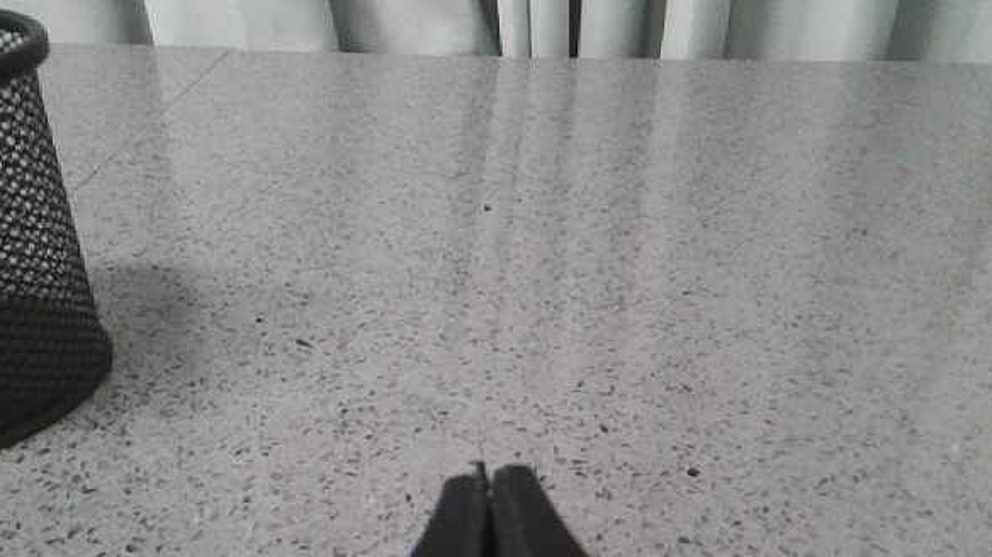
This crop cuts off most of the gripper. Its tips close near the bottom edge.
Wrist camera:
gripper translation to the bucket @ (2, 241):
Left by 5 in, up by 1 in, forward by 4 in.
